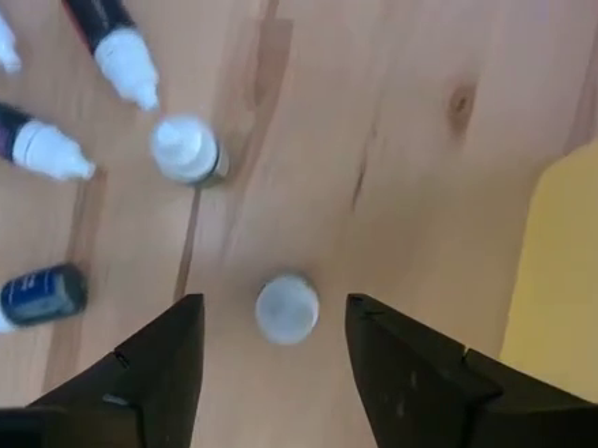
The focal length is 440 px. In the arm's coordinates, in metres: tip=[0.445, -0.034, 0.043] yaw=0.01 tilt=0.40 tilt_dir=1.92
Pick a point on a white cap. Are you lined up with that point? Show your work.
White cap: at (288, 304)
Spot straight below the gripper: (284, 311)
Gap right in the picture ~ 0.001 m
Gap up in the picture ~ 0.001 m
Picture right, in the arm's axes = (cos(yaw), sin(yaw)) = (cos(0.01), sin(0.01)) = (1.000, 0.010)
Picture up, in the arm's axes = (-sin(yaw), cos(yaw)) = (-0.010, 1.000)
Move = gap right * picture right + gap up * picture up = 0.001 * (1.000, 0.010) + 0.001 * (-0.010, 1.000) = (0.001, 0.001) m
Goal = tip + move = (0.445, -0.034) + (0.001, 0.001) = (0.446, -0.033) m
Distance to move = sqrt(0.001**2 + 0.001**2) = 0.001 m
Lined up (within 0.02 m)? 0.001 < 0.02, so yes
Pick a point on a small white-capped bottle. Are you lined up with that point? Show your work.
Small white-capped bottle: at (112, 36)
Spot straight below the gripper: (284, 311)
Gap right in the picture ~ -0.056 m
Gap up in the picture ~ 0.086 m
Picture right, in the arm's axes = (cos(yaw), sin(yaw)) = (cos(0.01), sin(0.01)) = (1.000, 0.010)
Picture up, in the arm's axes = (-sin(yaw), cos(yaw)) = (-0.010, 1.000)
Move = gap right * picture right + gap up * picture up = -0.056 * (1.000, 0.010) + 0.086 * (-0.010, 1.000) = (-0.057, 0.085) m
Goal = tip + move = (0.445, -0.034) + (-0.057, 0.085) = (0.388, 0.051) m
Distance to move = sqrt((-0.057)**2 + 0.085**2) = 0.102 m
Lined up (within 0.02 m)? 0.102 >= 0.02, so no
